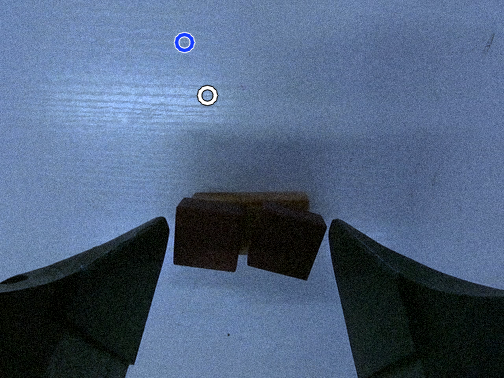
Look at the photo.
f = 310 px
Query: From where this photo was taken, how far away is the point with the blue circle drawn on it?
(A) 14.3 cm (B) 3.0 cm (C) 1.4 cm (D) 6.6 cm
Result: A
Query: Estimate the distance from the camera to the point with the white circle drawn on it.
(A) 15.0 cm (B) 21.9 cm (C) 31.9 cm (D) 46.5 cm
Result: A
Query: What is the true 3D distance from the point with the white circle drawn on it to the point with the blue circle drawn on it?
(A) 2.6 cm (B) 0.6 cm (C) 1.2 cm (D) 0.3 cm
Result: A
